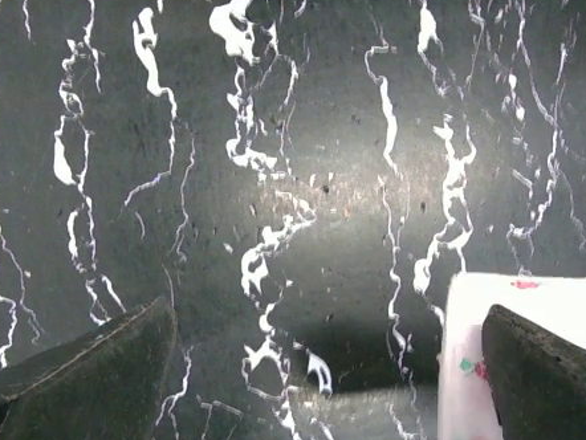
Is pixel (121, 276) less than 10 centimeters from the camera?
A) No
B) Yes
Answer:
A
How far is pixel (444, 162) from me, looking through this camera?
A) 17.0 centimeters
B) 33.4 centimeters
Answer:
B
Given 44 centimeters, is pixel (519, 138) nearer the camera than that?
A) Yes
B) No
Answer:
A
